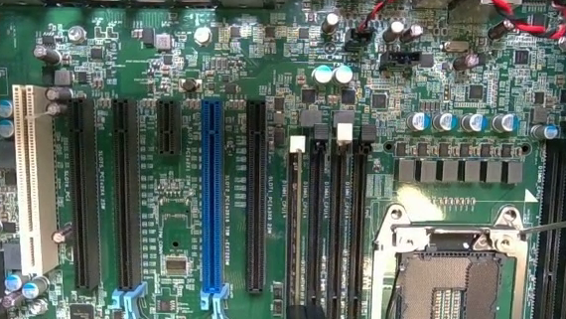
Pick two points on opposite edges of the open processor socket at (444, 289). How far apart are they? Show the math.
Physical span ≈ 7.7 cm
Edges: (373, 285), (523, 294)
Span in pixels = √((523 - 373)² + (294 - 285)²) = 150 px
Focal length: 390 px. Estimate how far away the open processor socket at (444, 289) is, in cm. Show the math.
Depth = focal length × physical span / span in pixels = 390 × 7.7 / 150 = 20.0 cm
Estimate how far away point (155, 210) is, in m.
0.19
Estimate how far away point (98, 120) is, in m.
0.19
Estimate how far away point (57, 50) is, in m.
0.18
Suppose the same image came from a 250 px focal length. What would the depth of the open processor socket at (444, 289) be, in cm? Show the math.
Depth = focal length × physical span / span in pixels = 250 × 7.7 / 150 = 12.8 cm
